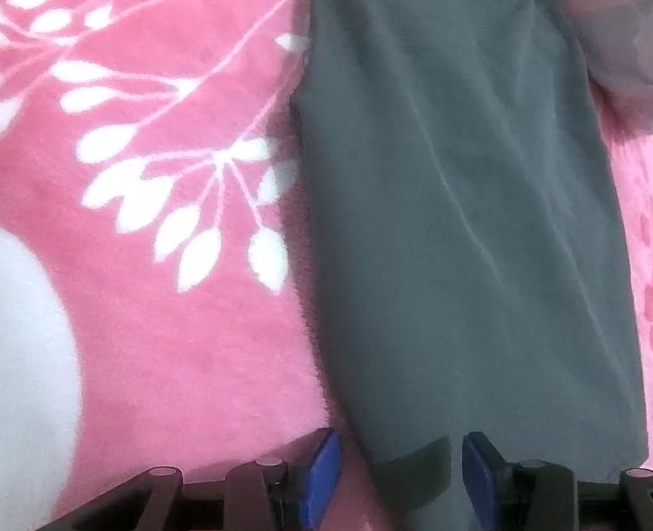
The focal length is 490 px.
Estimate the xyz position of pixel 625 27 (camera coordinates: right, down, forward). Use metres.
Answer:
(0.272, -0.242, 0.362)

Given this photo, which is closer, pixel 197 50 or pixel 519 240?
pixel 197 50

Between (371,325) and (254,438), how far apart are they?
5.2 cm

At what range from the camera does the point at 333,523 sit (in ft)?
0.467

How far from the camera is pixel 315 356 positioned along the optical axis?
157mm

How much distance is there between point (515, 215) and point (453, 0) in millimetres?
128

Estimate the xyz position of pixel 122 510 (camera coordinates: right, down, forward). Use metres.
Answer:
(-0.041, 0.044, 0.078)

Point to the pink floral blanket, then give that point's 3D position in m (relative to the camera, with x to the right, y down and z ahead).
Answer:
(92, 303), at (-0.062, 0.008, 0.116)

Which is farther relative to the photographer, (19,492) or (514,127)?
(514,127)

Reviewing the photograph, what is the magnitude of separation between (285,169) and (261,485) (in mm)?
108

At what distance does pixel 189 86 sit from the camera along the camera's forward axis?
0.148 m

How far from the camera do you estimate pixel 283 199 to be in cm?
16.2

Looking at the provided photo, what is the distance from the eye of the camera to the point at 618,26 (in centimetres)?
36.7

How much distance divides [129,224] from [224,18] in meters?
0.088

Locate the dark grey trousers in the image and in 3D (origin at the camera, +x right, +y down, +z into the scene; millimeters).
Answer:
(463,213), at (54, -22, 190)

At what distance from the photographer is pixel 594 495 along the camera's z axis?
3.12 inches

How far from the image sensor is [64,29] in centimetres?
12.2

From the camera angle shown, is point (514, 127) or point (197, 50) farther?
point (514, 127)

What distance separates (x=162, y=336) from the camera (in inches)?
4.98
